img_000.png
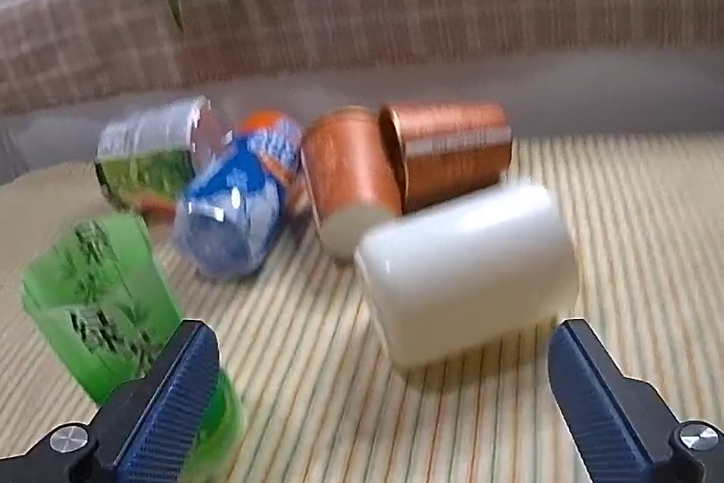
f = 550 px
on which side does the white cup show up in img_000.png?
right
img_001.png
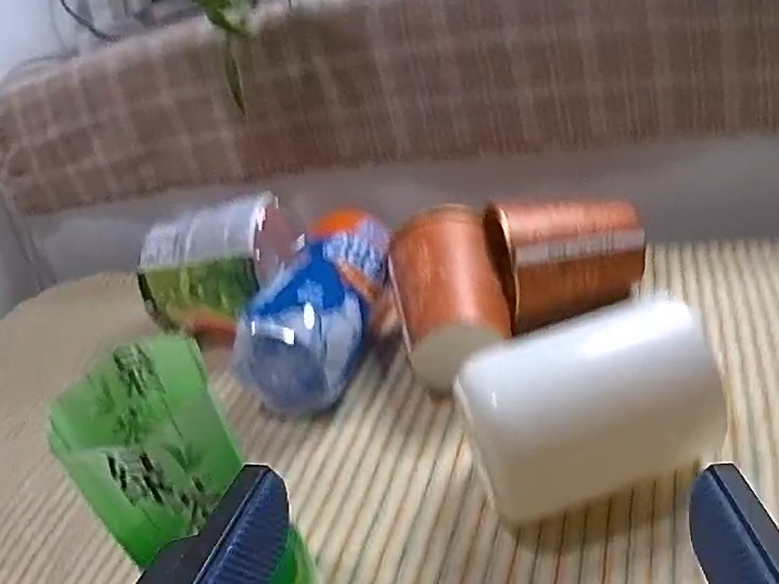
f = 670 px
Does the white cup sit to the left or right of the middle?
right
